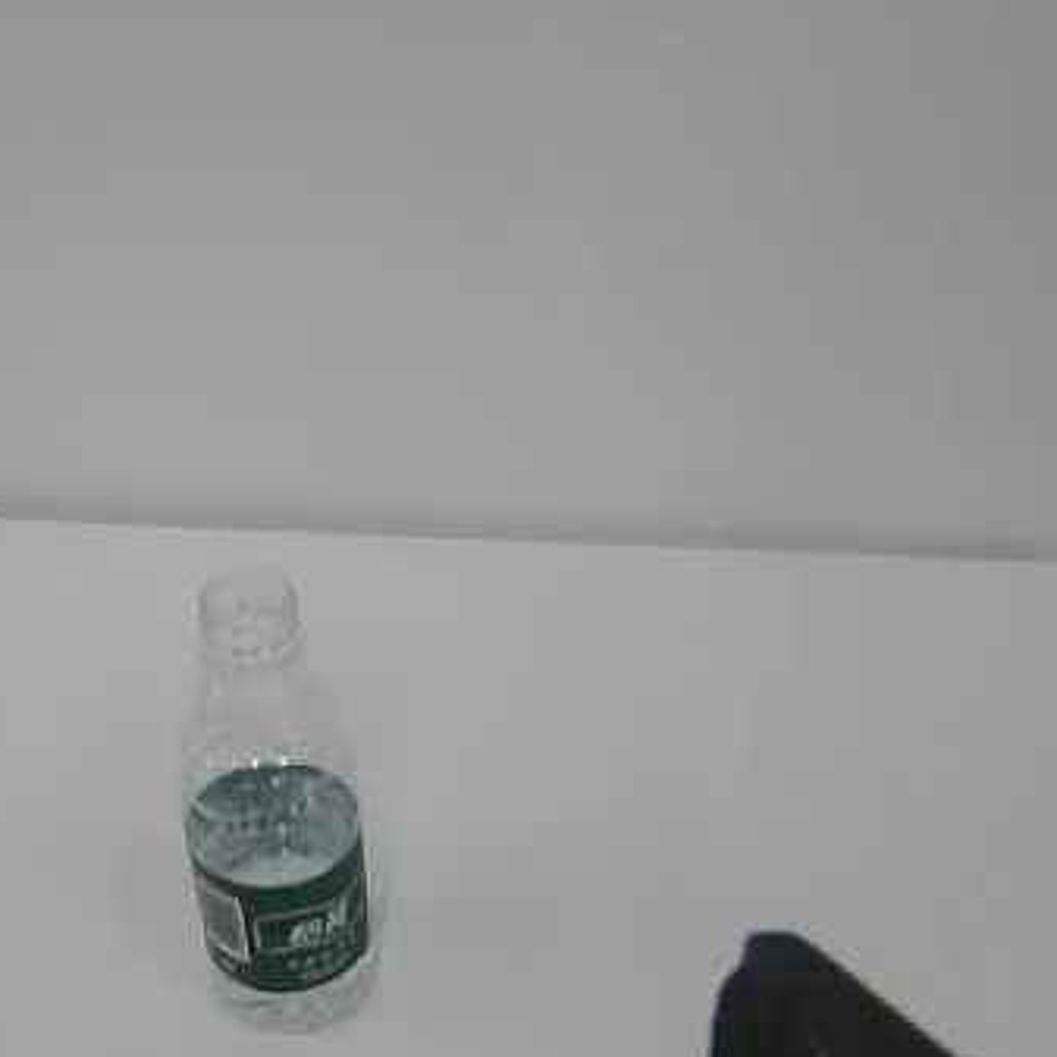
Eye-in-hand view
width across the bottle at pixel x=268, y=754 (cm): 5
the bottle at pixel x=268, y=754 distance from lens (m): 0.48
